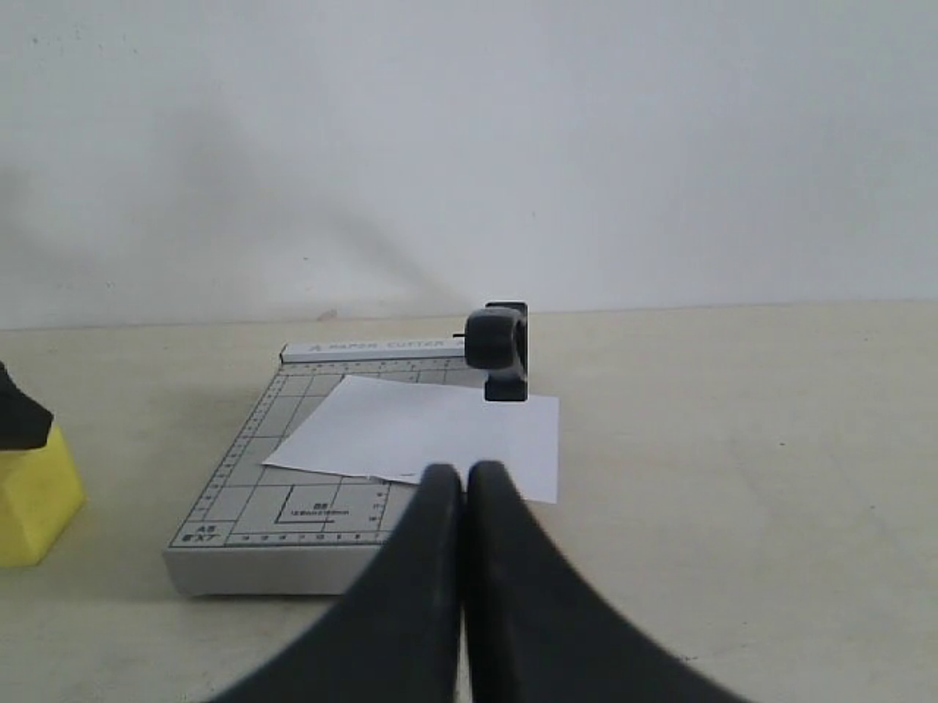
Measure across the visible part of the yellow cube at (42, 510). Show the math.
Real size ≈ 6.9 cm
Opposite edges: (42, 447), (42, 560)
Size in pixels = 560 − 447 = 113 px
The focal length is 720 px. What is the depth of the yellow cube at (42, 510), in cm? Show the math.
Distance = focal length × real size / size in pixels = 720 × 6.9 / 113 = 44.0 cm
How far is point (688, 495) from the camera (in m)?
0.45
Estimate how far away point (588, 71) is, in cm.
61.1
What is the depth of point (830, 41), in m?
0.58
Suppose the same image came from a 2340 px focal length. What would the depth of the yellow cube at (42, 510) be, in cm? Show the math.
Distance = focal length × real size / size in pixels = 2340 × 6.9 / 113 = 142.9 cm
